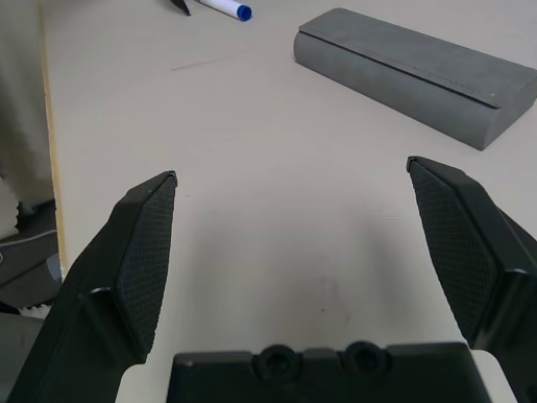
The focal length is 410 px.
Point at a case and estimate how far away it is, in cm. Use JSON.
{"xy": [418, 75], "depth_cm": 25.2}
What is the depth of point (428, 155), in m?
0.240
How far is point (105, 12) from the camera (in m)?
0.453
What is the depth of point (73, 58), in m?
0.380
